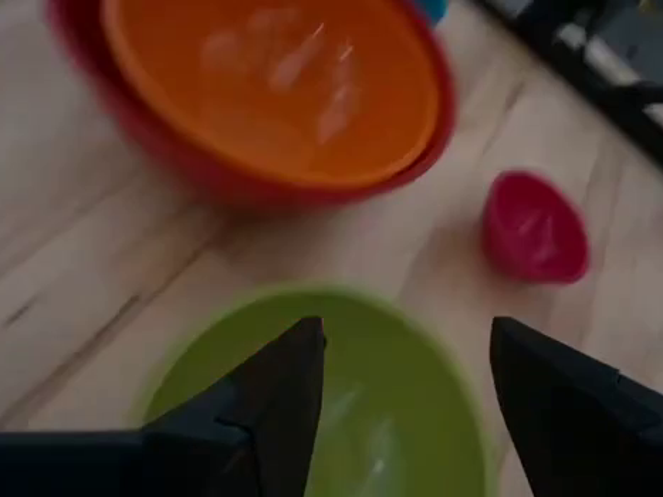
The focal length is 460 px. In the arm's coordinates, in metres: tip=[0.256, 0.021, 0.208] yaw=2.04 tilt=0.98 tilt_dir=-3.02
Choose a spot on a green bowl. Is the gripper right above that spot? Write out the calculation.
Green bowl: at (341, 412)
Spot straight below the gripper: (230, 457)
Gap right in the picture ≈ 0.063 m
Gap up in the picture ≈ 0.030 m
Picture right, in the arm's axes = (cos(yaw), sin(yaw)) = (cos(2.04), sin(2.04)) = (-0.452, 0.892)
Picture up, in the arm's axes = (-sin(yaw), cos(yaw)) = (-0.892, -0.452)
Move = gap right × picture right + gap up × picture up = 0.063 × (-0.452, 0.892) + 0.030 × (-0.892, -0.452) = (-0.055, 0.043) m
Goal = tip + move = (0.256, 0.021) + (-0.055, 0.043) = (0.201, 0.064) m
Length of the move = √((-0.055)² + 0.043²) = 0.070 m
Lined up (within 0.02 m)? 0.070 ≥ 0.02, so no
